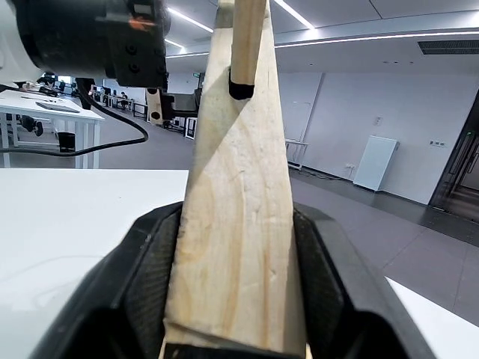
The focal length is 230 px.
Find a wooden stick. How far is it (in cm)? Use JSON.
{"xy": [248, 20], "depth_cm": 7.6}
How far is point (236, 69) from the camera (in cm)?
9.0
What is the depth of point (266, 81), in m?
0.10
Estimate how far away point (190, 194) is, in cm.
8.2
